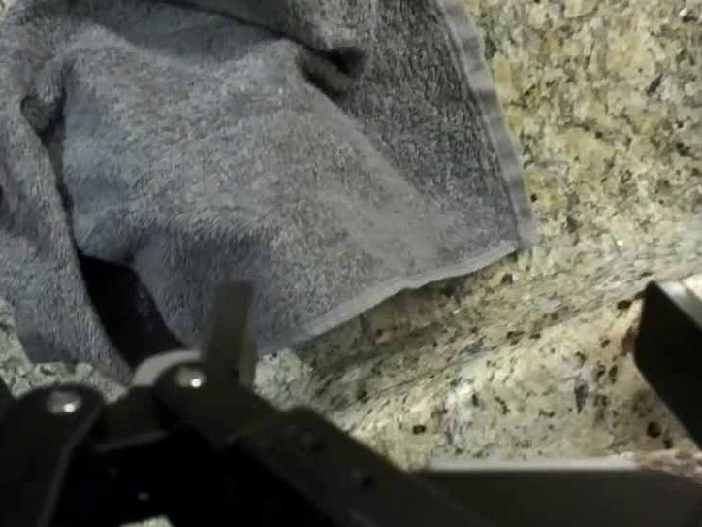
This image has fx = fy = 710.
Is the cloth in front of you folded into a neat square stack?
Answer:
No, the cloth is lying loosely crumpled, not folded into a neat stack.
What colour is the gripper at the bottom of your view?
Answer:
Mostly black
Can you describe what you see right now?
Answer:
A rumpled grey towel lies on a speckled stone surface, with parts of a dark gripper along the bottom and right edge of the view.
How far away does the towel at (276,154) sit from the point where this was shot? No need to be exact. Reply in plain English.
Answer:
Looking through the camera, the towel at (276,154) is about 13 inches away.
